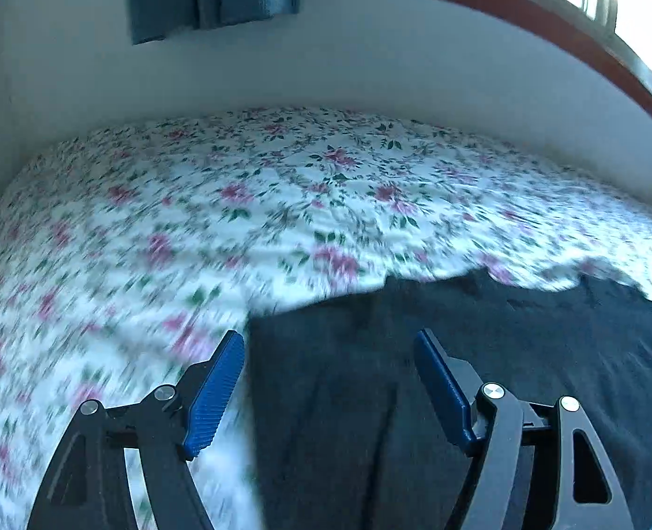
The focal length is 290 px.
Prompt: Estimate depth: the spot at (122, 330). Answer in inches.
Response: 6.7 inches

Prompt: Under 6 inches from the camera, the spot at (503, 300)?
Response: Nope

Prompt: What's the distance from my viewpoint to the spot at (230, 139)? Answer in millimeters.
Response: 348 millimeters

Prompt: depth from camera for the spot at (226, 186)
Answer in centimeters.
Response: 27.9 centimeters

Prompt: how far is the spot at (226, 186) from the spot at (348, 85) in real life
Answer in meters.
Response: 0.291 meters

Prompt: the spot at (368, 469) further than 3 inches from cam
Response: Yep

